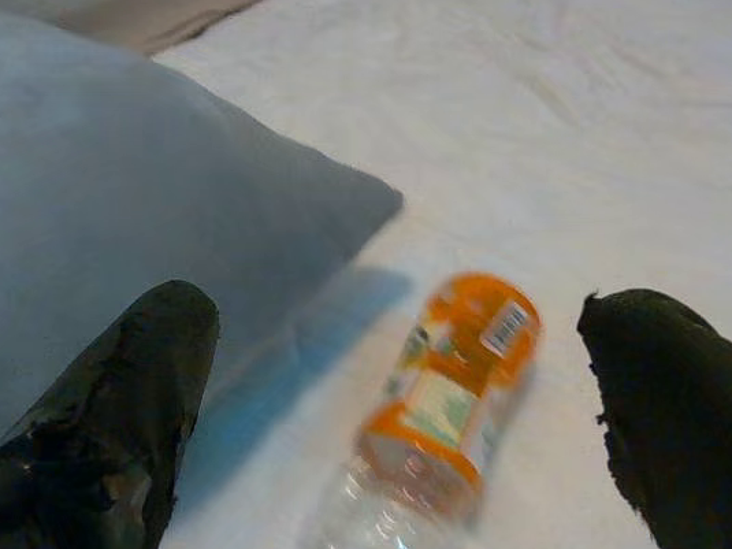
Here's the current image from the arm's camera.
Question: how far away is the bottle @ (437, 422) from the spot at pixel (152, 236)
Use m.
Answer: I get 0.122 m.

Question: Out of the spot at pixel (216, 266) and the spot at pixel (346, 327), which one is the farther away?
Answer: The spot at pixel (346, 327) lies farther out.

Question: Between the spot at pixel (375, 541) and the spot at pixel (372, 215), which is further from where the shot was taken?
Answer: My answer is the spot at pixel (372, 215).

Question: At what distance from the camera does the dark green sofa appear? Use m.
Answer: I can't tell, because I don't see any dark green sofa.

